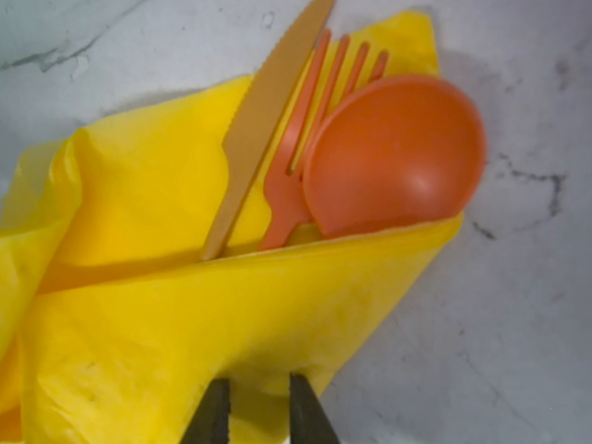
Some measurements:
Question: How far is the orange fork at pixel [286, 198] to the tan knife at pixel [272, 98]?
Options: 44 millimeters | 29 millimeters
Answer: 29 millimeters

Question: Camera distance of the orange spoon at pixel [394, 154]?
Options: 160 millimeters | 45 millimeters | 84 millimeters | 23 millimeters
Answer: 84 millimeters

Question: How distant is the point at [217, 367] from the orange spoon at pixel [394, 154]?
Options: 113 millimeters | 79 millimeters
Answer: 79 millimeters

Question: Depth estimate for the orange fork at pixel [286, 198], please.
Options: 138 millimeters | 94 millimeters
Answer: 94 millimeters

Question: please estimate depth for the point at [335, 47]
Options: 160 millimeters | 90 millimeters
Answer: 90 millimeters

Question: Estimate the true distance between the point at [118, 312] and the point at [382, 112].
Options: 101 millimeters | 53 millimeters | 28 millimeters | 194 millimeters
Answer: 101 millimeters

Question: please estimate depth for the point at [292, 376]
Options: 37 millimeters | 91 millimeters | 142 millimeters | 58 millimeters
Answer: 91 millimeters

